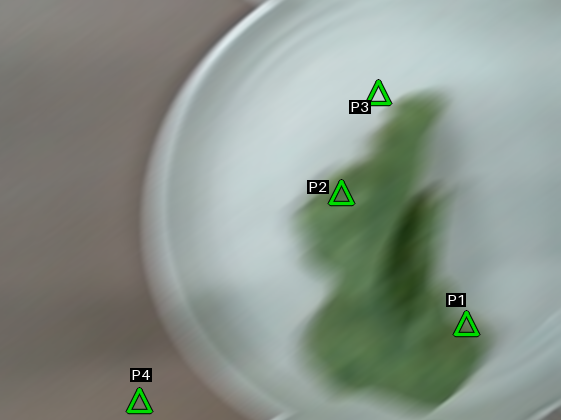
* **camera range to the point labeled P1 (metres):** 0.32
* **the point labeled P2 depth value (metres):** 0.29
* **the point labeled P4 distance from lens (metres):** 0.35
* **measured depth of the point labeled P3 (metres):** 0.29
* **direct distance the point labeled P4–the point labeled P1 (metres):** 0.15
